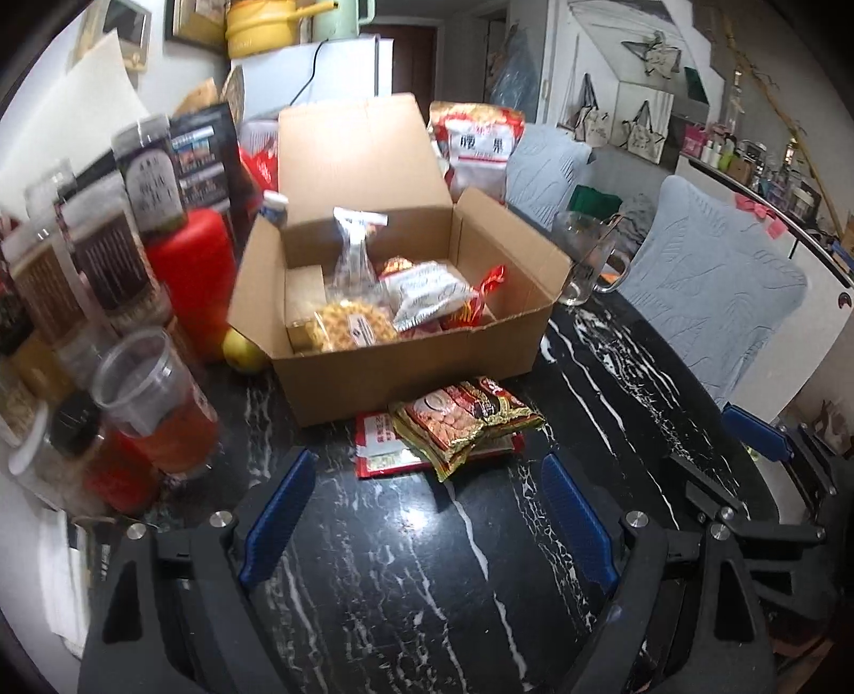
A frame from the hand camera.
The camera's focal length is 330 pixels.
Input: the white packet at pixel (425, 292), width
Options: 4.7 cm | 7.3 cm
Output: 7.3 cm
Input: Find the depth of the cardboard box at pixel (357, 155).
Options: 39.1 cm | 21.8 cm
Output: 39.1 cm
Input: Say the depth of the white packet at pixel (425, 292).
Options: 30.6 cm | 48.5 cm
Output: 30.6 cm
